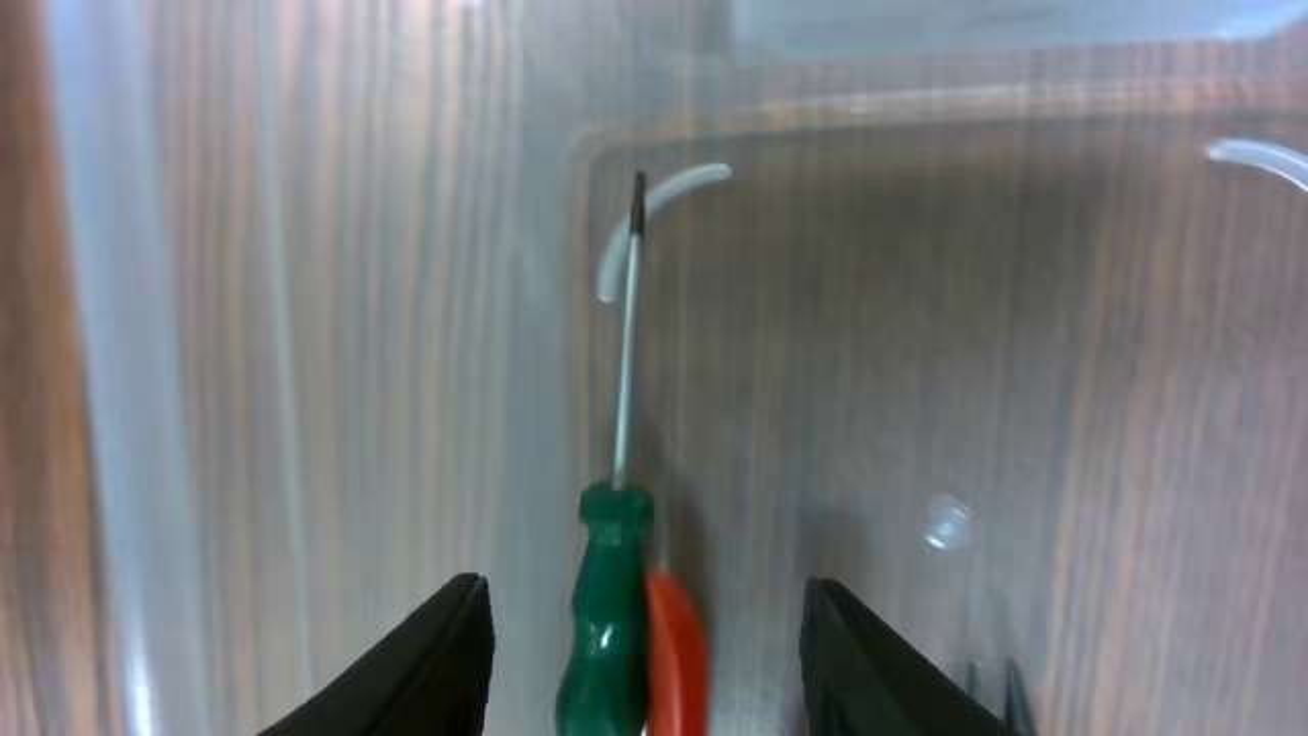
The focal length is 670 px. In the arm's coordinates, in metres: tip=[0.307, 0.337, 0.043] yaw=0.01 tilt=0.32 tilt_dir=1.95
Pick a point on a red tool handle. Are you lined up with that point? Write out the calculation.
Red tool handle: at (675, 665)
Spot straight below the gripper: (676, 491)
Offset right in the picture: about 0.002 m
Offset up in the picture: about -0.030 m
Picture right, in the arm's axes = (cos(yaw), sin(yaw)) = (cos(0.01), sin(0.01)) = (1.000, 0.010)
Picture up, in the arm's axes = (-sin(yaw), cos(yaw)) = (-0.010, 1.000)
Move = offset right * picture right + offset up * picture up = 0.002 * (1.000, 0.010) + (-0.030) * (-0.010, 1.000) = (0.002, -0.030) m
New position = tip + move = (0.307, 0.337) + (0.002, -0.030) = (0.309, 0.307) m
Length of the move = sqrt(0.002^2 + (-0.030)^2) = 0.030 m
Lined up (within 0.02 m)? 0.030 >= 0.02, so no
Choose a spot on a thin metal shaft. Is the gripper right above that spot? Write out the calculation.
Thin metal shaft: at (628, 369)
Spot straight below the gripper: (676, 491)
Offset right in the picture: about -0.011 m
Offset up in the picture: about 0.027 m
Picture right, in the arm's axes = (cos(yaw), sin(yaw)) = (cos(0.01), sin(0.01)) = (1.000, 0.010)
Picture up, in the arm's axes = (-sin(yaw), cos(yaw)) = (-0.010, 1.000)
Move = offset right * picture right + offset up * picture up = -0.011 * (1.000, 0.010) + 0.027 * (-0.010, 1.000) = (-0.011, 0.027) m
New position = tip + move = (0.307, 0.337) + (-0.011, 0.027) = (0.296, 0.364) m
Length of the move = sqrt((-0.011)^2 + 0.027^2) = 0.029 m
Lined up (within 0.02 m)? 0.029 >= 0.02, so no
